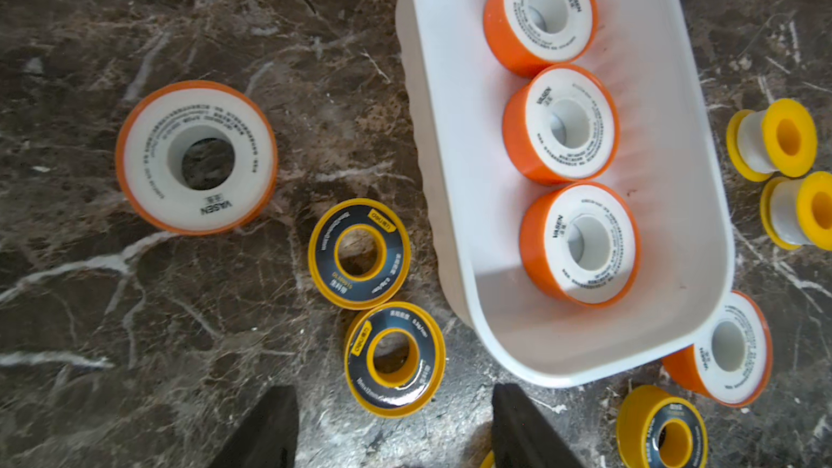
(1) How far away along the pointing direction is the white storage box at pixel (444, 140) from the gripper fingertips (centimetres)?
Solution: 9.5 cm
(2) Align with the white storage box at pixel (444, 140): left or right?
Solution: right
